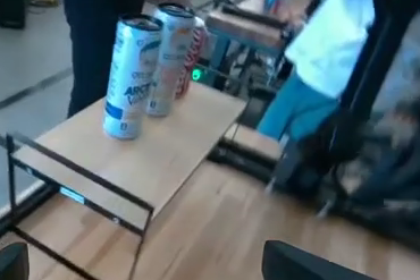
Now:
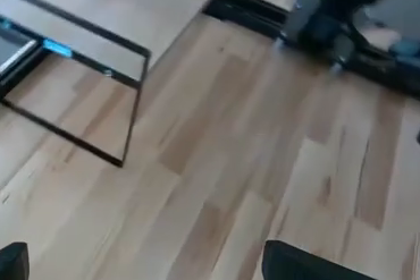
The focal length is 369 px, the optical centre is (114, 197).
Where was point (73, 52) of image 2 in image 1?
[85, 200]
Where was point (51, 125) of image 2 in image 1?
[58, 255]
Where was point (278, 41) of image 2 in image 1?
[269, 185]
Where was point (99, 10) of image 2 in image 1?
[110, 163]
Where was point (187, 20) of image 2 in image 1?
[188, 174]
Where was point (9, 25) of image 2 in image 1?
[31, 171]
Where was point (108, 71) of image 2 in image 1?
[115, 219]
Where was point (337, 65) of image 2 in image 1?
[324, 209]
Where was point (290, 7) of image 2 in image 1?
[277, 156]
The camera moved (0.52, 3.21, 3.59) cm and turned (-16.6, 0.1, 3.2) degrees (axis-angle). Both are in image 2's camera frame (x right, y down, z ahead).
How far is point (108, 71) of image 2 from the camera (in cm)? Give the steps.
Same point in image 1: (115, 219)
Lens distortion: small
With the camera's turn undone = (115, 219) rotated by (16.6, -0.1, -3.2) degrees = (113, 111)
Shift in y = 111 - 71 = 40 px
Pixels from centre = 111 - 197 = -86 px
Depth = (focal length × move down - pixels from centre × move ahead) / shift = (369 × 3.21 - (-86) × 3.59) / 40 = (1184.49 - (-308.74)) / 40 = 1493.23 / 40 = 37.3 cm
